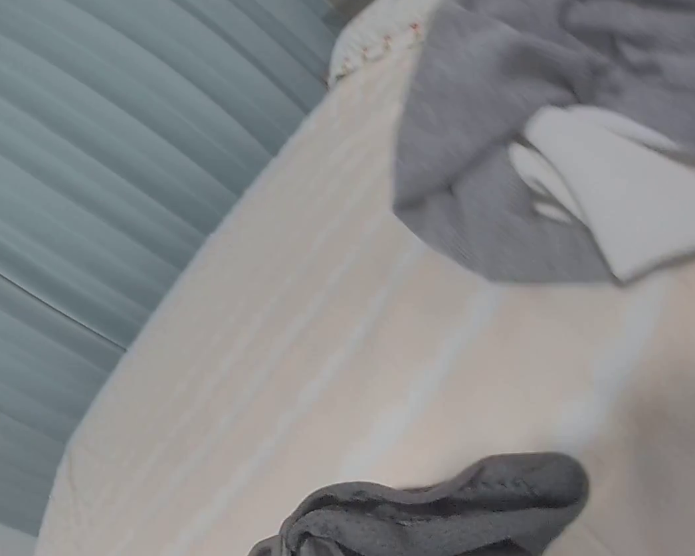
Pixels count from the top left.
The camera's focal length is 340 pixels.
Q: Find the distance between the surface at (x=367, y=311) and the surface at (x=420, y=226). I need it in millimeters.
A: about 68 millimeters
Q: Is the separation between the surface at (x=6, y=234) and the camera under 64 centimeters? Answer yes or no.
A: no
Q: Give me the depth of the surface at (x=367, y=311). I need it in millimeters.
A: about 245 millimeters
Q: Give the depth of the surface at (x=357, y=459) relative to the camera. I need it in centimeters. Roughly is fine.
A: about 17 centimeters
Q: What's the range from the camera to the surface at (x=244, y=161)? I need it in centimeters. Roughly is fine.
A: about 125 centimeters
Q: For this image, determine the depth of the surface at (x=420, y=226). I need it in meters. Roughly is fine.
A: about 0.22 meters
